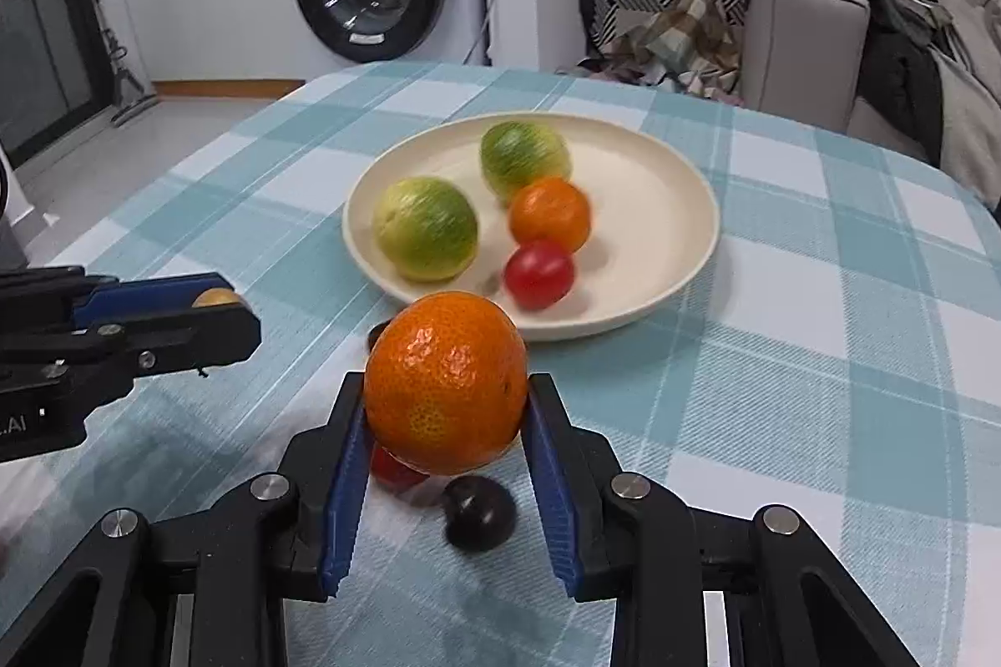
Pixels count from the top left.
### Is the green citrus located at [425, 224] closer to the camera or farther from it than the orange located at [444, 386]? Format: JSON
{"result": "farther"}

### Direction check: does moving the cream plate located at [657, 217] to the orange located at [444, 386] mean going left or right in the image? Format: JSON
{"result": "left"}

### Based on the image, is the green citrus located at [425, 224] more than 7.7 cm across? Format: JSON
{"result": false}

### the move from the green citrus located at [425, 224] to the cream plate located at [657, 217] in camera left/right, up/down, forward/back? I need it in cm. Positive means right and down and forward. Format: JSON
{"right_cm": 12.8, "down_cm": -0.9, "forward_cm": 4.5}

